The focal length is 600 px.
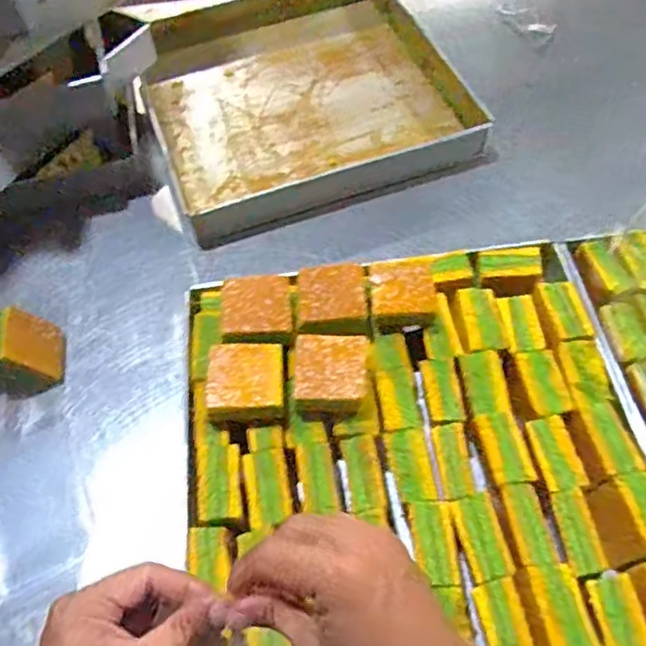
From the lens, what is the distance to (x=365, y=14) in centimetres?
105.6

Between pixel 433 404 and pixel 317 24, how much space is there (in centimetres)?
77.1

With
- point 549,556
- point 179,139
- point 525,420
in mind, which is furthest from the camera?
point 179,139

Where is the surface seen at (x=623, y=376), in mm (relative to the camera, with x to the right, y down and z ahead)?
(309, 55, 614)

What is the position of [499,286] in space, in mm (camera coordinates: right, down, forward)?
(200, -41, 676)

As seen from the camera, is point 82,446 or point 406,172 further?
point 406,172

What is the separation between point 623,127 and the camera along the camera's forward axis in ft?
2.885

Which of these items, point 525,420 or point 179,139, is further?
point 179,139

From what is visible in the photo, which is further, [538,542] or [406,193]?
[406,193]

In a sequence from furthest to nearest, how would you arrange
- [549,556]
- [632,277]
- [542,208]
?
[542,208] → [632,277] → [549,556]

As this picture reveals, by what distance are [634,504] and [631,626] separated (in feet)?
0.334

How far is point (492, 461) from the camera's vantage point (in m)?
0.575

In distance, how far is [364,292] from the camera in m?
0.637

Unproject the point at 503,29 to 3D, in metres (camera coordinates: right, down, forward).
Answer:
(0.312, -0.507, 1.018)

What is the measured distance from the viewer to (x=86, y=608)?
1.024ft

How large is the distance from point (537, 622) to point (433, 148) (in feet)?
2.042

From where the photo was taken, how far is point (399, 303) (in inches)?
24.94

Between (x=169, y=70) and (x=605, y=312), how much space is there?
77.3 centimetres

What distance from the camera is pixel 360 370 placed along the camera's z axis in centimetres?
59.0

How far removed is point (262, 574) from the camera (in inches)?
12.02

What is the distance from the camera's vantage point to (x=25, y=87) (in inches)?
30.46

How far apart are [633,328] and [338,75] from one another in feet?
2.046

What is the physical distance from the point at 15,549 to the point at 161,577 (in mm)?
377
